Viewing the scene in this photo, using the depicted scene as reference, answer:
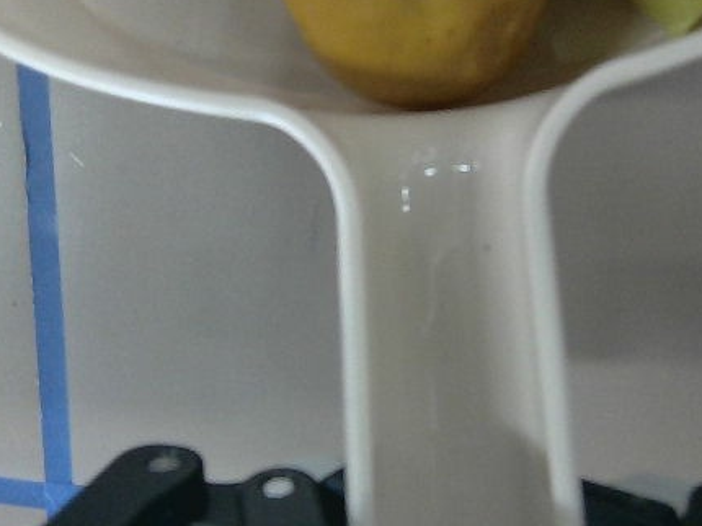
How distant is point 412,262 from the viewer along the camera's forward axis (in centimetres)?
12.8

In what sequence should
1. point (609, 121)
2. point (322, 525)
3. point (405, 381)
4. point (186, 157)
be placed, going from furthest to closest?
point (186, 157) → point (609, 121) → point (405, 381) → point (322, 525)

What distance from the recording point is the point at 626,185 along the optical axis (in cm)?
19.9

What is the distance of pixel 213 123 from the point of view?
8.44 inches

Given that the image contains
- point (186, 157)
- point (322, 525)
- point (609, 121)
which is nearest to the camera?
point (322, 525)

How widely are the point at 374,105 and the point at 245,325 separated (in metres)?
0.088

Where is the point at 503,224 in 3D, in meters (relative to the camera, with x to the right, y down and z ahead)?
(0.025, -0.006, 0.125)

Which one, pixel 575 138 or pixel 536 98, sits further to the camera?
pixel 575 138

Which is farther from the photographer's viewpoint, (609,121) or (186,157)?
(186,157)

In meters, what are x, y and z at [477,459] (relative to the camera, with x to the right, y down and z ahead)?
(0.020, 0.031, 0.119)

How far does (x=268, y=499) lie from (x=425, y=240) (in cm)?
4.9

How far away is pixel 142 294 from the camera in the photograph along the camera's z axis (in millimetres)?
229

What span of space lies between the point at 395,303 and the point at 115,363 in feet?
0.452

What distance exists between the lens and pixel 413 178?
0.131 meters

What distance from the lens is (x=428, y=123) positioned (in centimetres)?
13.2

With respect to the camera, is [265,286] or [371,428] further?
[265,286]

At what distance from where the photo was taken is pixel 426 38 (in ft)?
0.451

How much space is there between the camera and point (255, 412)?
23.1 cm

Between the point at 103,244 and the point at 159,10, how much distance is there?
73 mm

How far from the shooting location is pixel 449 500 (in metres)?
0.117

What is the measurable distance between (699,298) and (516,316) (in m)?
0.104

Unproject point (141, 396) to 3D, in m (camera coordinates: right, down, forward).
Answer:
(-0.064, 0.041, 0.236)

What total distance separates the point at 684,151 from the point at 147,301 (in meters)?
0.156
